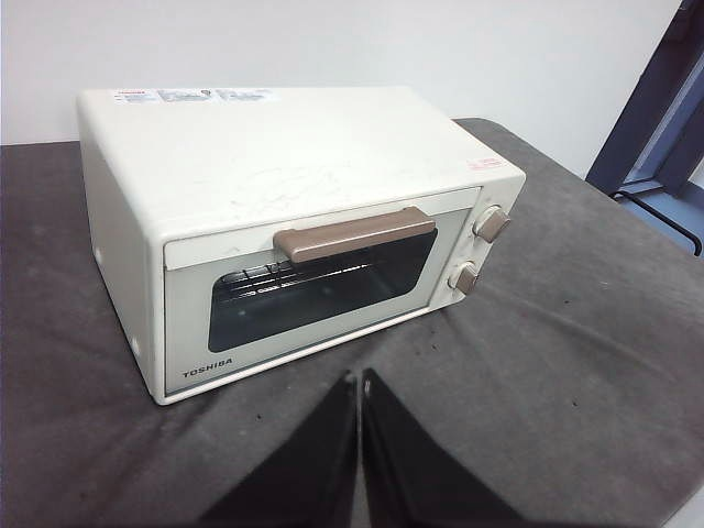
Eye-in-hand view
What is the depth value of the spot at pixel <62, 461> in centimeters? No need to be exact.
Answer: 38 cm
How far is the spot at pixel <360, 349> from where the picture was taken in centimeters? No need to be exact.
Answer: 53 cm
Tell me how far into the scene the spot at pixel <238, 224> sits, measured from the camera. I need it in centimeters. No need to be exact.
Answer: 33 cm
From where this photo was taken, how far away is the spot at pixel <111, 428> in centimeters? No need to be exact.
Answer: 41 cm
Along the viewing direction, how far away is the spot at pixel <14, 354> in centimeters? No need to be exact.
Answer: 43 cm
The spot at pixel <393, 62> — depth in centimeters? No need to be exact.
Answer: 92 cm
